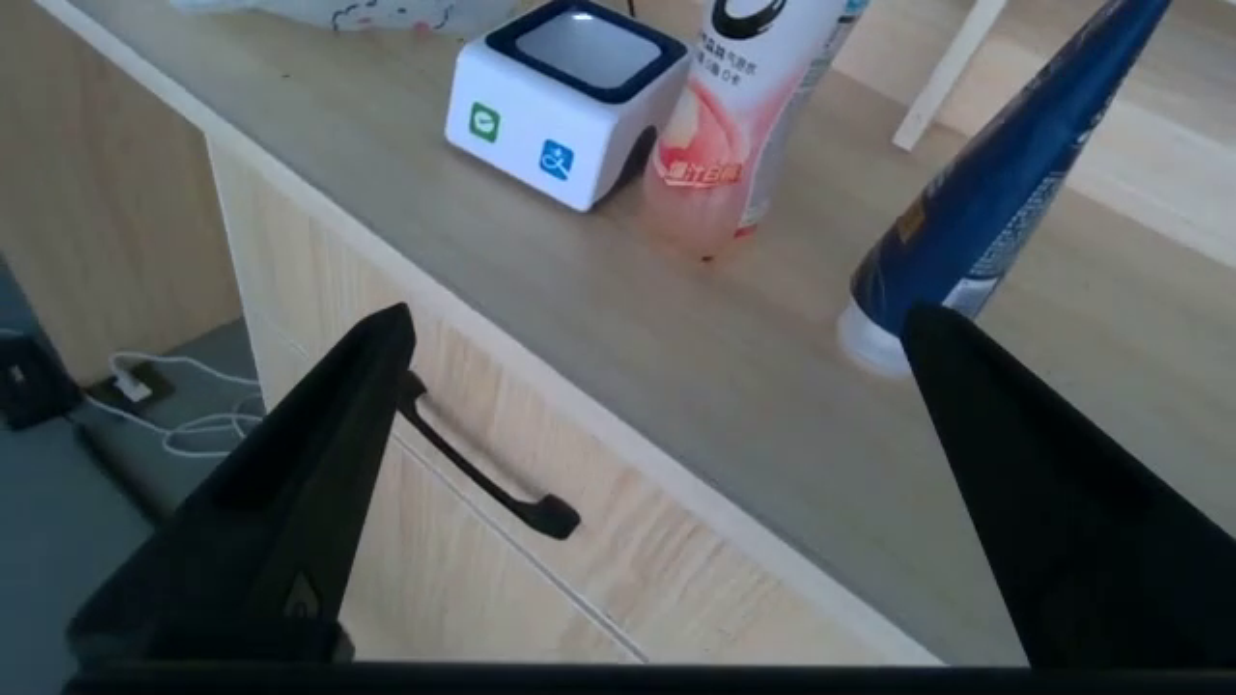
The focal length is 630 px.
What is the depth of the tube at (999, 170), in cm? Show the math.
Real size ≈ 3.6 cm
Edges: (970, 144), (1045, 210)
Size in the image = √((1045 - 970)² + (210 - 144)²) = 100 px
Distance from the camera = focal length × real size / size in the image = 630 × 3.6 / 100 = 22.7 cm
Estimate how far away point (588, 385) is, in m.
0.27
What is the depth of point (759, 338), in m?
0.32
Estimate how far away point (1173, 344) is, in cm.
40.3
